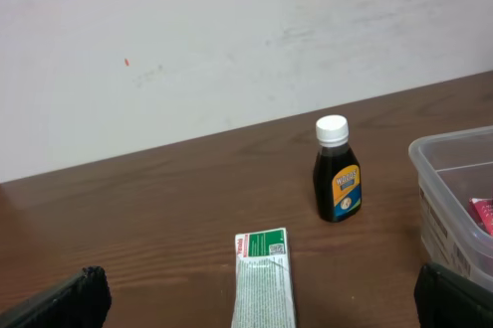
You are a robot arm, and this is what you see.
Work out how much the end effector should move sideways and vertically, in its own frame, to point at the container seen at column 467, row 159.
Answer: It's 18.2cm right and 4.2cm down.
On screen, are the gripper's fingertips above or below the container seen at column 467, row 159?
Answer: In the image, the gripper's fingertips are below the container seen at column 467, row 159.
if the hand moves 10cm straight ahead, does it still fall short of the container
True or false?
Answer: True
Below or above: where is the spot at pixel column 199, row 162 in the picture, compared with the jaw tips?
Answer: The spot at pixel column 199, row 162 appears above the jaw tips in the picture.
